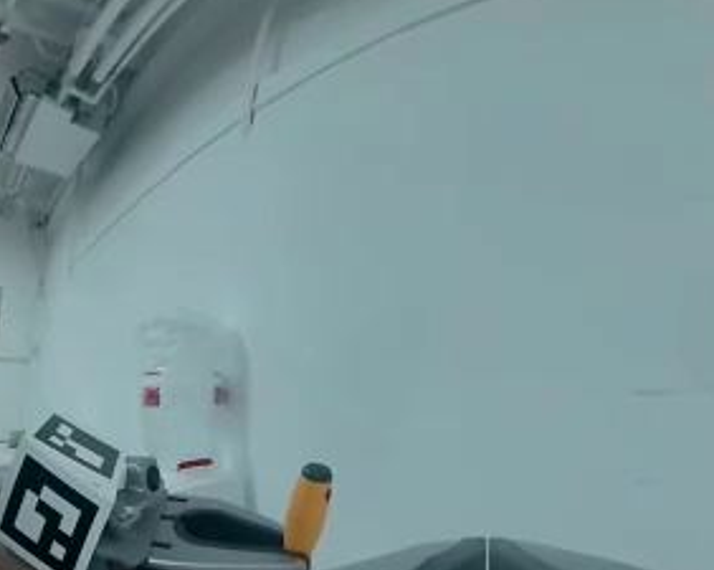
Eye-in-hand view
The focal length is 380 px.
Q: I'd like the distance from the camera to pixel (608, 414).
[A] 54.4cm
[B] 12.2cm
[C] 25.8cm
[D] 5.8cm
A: A
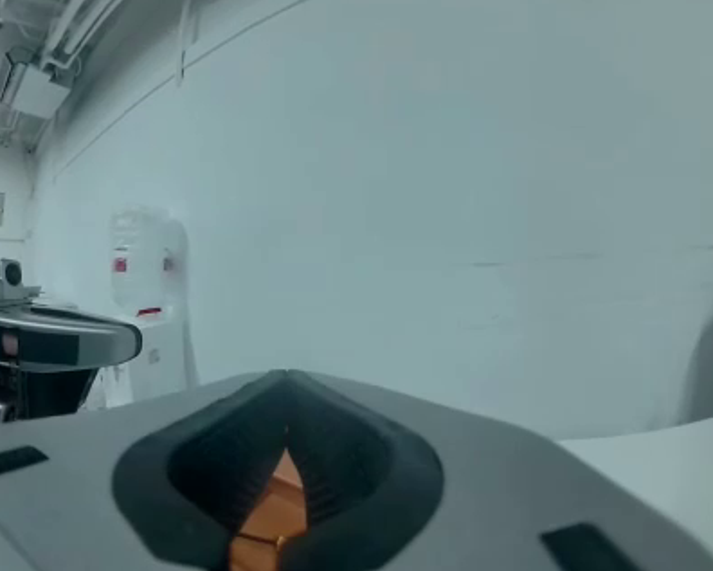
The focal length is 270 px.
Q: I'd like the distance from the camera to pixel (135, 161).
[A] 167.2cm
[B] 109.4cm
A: B
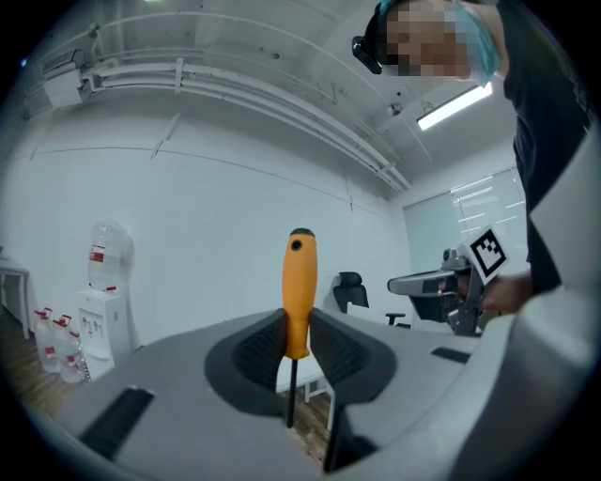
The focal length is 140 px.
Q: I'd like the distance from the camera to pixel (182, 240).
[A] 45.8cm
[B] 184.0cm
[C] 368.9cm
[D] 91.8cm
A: D
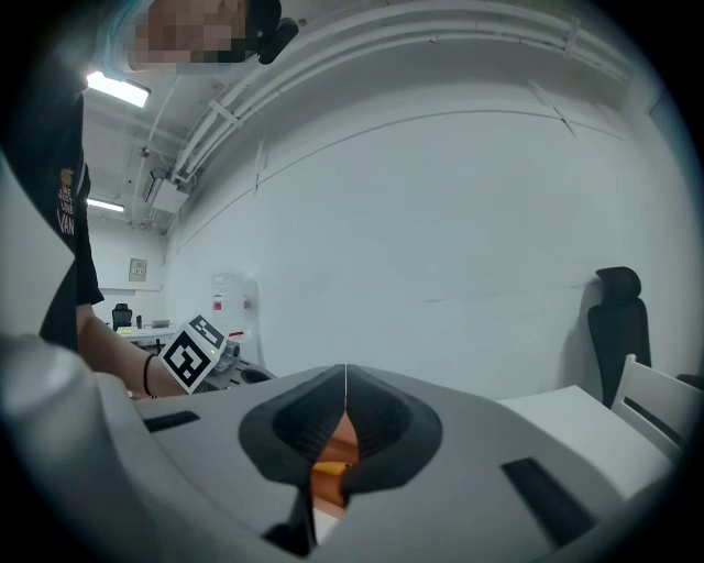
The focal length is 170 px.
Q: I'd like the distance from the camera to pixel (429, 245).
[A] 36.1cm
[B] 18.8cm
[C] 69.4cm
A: C
